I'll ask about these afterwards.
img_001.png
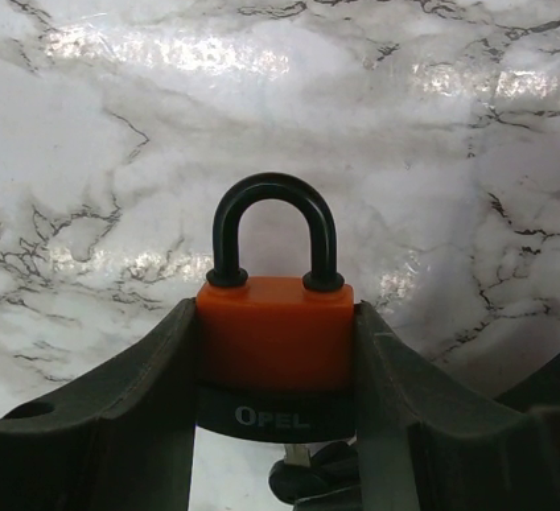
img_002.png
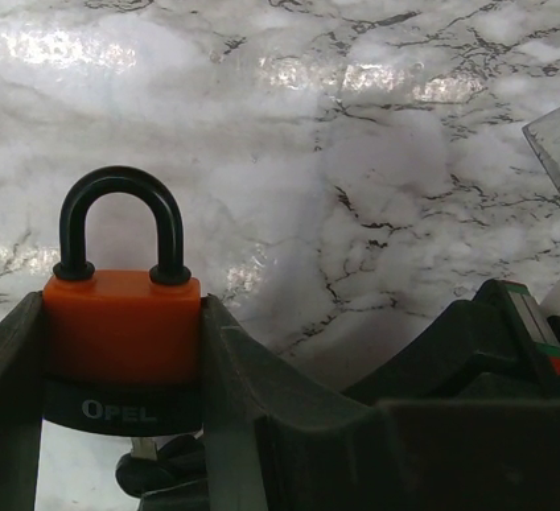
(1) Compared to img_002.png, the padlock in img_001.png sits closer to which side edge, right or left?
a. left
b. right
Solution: b. right
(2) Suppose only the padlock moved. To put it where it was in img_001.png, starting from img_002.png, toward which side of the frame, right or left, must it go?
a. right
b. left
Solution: a. right
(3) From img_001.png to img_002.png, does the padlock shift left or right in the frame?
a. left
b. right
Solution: a. left
